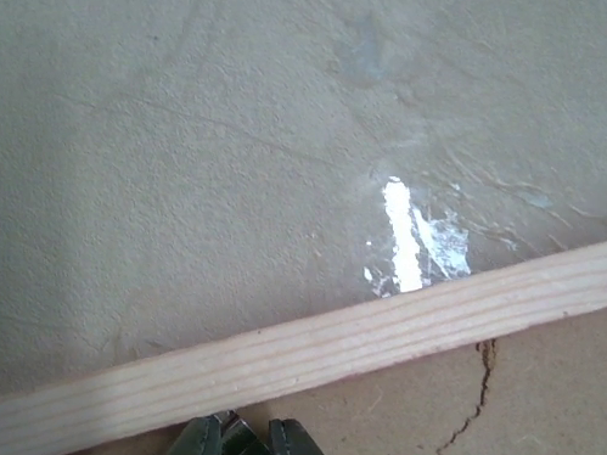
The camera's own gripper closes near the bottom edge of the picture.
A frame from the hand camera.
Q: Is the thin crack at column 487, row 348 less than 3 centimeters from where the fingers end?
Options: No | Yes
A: No
